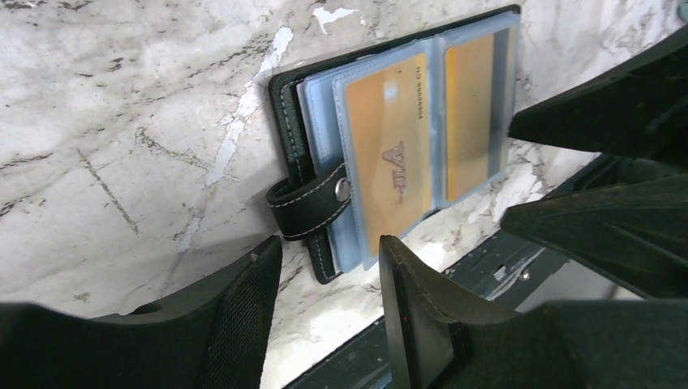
Q1. From the tips of the fingers, how far is it to the black card holder at <304, 192>?
A1. roughly 2.7 cm

Q2. How far ahead of the fingertips, along the gripper's axis, is the gold card at <469, 57>?
A2. roughly 8.1 cm

Q3. Could you tell me how far to the left or right the gold card at <469, 57> is from the fingers?
A3. 6.8 cm right

